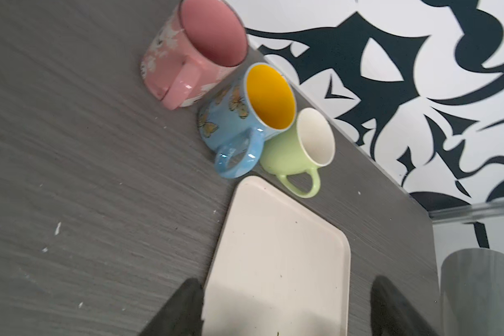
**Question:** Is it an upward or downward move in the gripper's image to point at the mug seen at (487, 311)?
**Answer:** Go down.

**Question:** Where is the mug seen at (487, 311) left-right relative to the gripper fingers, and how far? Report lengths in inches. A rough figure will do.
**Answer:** 6 in to the right to line up with the mug seen at (487, 311).

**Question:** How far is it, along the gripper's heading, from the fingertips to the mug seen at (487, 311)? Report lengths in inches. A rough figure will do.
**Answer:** About 3 in, forward only.

